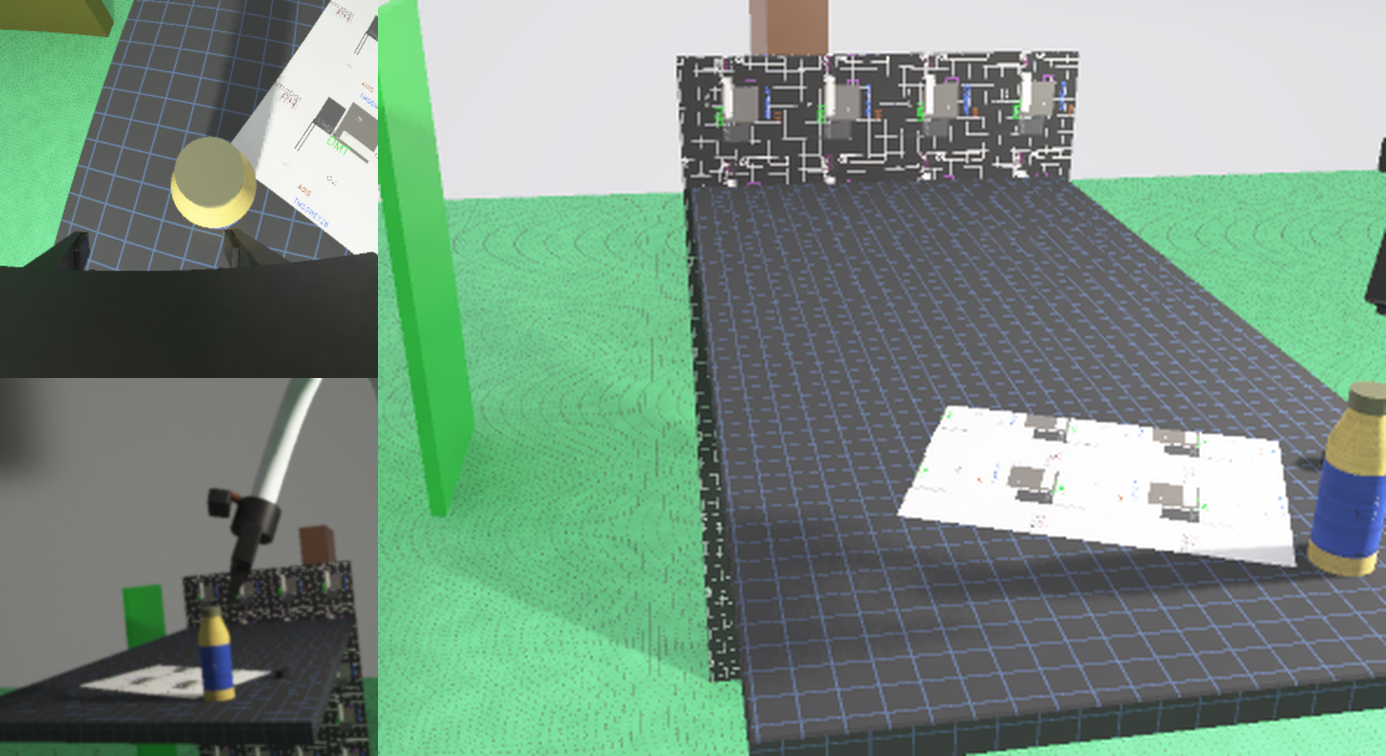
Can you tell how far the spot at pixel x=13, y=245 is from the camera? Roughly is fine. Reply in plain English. The spot at pixel x=13, y=245 sits 1274 mm from the camera.
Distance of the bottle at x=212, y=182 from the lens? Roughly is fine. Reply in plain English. The bottle at x=212, y=182 sits 145 mm from the camera.
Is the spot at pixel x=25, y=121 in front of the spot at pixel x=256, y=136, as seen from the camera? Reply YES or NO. NO.
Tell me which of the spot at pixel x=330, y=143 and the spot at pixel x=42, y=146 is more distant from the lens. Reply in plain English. Comparing the spot at pixel x=330, y=143 with the spot at pixel x=42, y=146, the object at greater depth is the spot at pixel x=42, y=146.
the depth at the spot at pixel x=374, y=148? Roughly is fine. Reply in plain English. In this image, the depth of the spot at pixel x=374, y=148 is roughly 270 mm.
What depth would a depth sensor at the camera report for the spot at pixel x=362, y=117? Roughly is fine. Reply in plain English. The spot at pixel x=362, y=117 lies at roughly 274 mm from the camera.
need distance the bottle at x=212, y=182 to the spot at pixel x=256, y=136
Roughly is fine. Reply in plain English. A string stretched from the bottle at x=212, y=182 to the spot at pixel x=256, y=136 would measure 151 mm.
